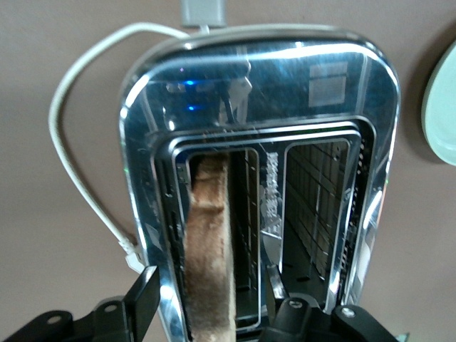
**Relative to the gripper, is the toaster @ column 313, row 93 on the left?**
no

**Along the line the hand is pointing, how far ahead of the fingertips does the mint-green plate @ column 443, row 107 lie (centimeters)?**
19.5 centimeters

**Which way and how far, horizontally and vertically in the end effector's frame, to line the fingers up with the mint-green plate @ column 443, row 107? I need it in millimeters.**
280 millimeters to the right / 130 millimeters up

